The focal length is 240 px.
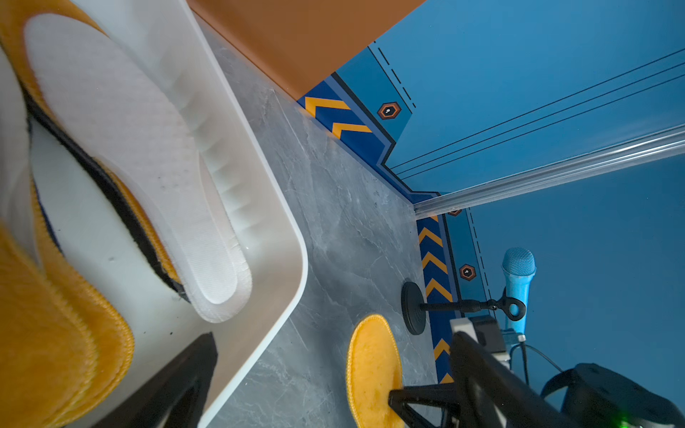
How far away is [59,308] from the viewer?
12.8cm

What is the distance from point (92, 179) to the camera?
0.604ft

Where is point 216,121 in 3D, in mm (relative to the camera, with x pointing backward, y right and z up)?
(-237, -117, 82)

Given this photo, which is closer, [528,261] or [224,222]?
[224,222]

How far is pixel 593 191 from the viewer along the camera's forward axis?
0.601 m

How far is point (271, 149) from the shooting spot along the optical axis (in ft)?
1.146

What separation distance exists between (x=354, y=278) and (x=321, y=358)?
0.462 ft

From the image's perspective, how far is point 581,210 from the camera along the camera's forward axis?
1.988ft

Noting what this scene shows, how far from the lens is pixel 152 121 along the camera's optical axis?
19.6 cm

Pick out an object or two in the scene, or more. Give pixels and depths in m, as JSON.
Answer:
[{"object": "white insole", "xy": [130, 148], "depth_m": 0.179}]

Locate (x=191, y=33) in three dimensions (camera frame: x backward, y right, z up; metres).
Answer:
(-0.212, -0.128, 0.147)

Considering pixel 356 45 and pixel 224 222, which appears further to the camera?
pixel 356 45

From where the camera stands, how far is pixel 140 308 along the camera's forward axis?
7.45 inches

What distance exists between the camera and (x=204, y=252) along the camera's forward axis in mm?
203

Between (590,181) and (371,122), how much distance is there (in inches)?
23.38

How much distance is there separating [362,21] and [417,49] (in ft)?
0.318

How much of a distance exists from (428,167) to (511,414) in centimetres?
64.5

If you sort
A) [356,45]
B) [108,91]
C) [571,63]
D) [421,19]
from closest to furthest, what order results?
[108,91] < [421,19] < [356,45] < [571,63]
